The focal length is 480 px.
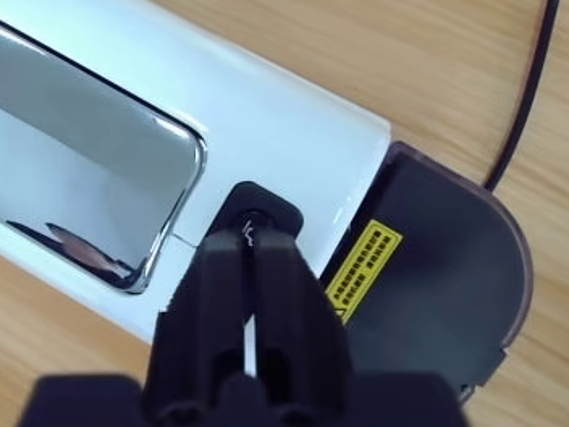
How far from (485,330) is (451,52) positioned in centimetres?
21.2

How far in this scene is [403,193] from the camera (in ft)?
0.552

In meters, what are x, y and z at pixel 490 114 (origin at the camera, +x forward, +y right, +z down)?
(0.324, 0.129, -0.062)

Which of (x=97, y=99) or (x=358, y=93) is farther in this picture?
(x=358, y=93)

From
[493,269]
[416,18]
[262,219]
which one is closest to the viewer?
[262,219]

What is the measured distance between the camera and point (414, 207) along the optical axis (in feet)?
0.552

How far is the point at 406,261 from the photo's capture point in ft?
0.558

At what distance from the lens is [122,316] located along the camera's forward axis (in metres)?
0.137

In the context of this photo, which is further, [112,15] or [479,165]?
[479,165]

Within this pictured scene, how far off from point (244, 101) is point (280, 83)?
0.59 inches

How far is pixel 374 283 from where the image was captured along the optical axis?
0.172 m

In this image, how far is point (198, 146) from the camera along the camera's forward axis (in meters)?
0.125

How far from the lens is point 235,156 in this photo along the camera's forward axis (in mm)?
125

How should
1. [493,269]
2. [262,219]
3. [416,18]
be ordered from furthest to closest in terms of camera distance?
[416,18]
[493,269]
[262,219]

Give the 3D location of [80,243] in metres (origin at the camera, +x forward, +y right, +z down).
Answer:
(0.131, -0.058, 0.008)

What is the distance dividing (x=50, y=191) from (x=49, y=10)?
0.164 feet

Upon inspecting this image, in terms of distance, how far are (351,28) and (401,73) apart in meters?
0.044

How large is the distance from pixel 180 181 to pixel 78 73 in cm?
4.1

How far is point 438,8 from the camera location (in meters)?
0.322

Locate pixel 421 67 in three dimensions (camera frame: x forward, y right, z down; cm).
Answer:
(32.6, 8.6, -9.2)

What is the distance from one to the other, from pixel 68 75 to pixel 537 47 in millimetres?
288

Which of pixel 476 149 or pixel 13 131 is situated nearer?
pixel 13 131

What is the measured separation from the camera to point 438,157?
0.330 meters
